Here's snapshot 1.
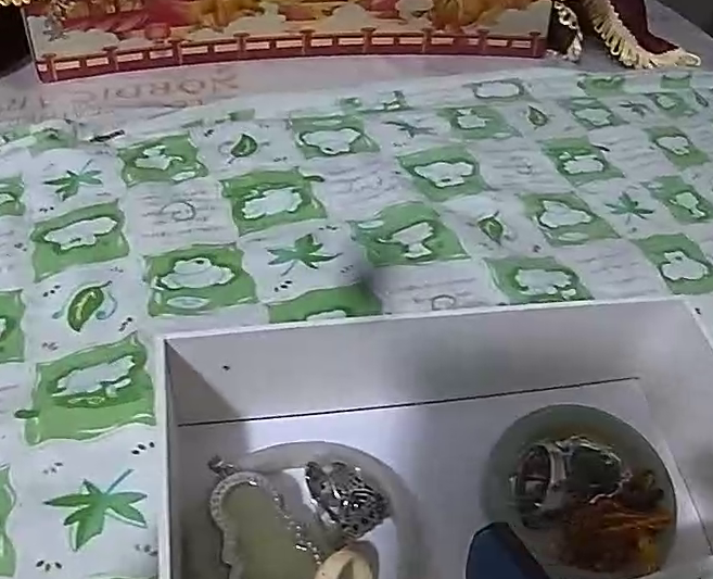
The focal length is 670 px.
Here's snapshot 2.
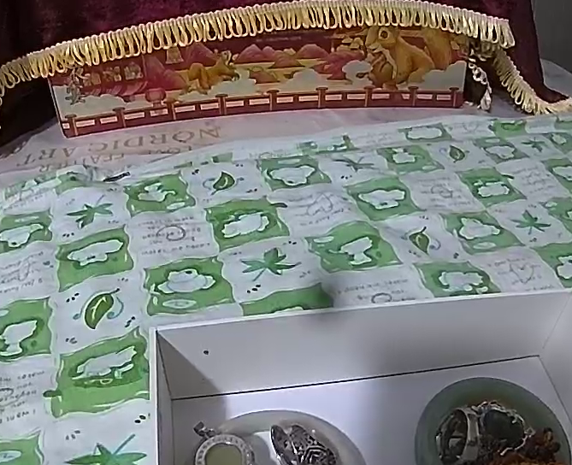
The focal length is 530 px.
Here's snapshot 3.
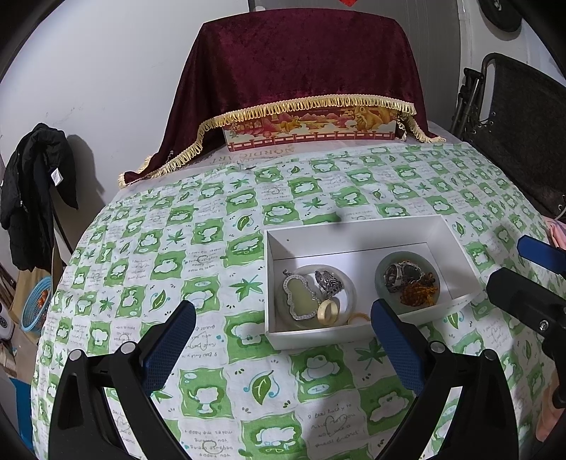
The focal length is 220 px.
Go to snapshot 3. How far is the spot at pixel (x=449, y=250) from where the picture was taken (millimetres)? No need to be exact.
Its depth is about 172mm.

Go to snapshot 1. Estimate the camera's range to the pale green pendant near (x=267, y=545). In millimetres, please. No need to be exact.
I'd say 176mm.

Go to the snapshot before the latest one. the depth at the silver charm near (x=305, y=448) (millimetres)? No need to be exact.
I'd say 176mm.

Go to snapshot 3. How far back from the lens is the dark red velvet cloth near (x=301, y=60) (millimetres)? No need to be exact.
I'd say 307mm.

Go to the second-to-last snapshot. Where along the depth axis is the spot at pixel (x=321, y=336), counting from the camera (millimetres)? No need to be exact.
Depth: 200mm.

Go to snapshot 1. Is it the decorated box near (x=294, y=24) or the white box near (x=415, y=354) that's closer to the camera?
That's the white box.

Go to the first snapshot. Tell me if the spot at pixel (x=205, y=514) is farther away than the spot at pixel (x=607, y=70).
No.

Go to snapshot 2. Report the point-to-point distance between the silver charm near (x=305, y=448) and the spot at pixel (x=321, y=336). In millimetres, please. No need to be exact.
Roughly 44mm.

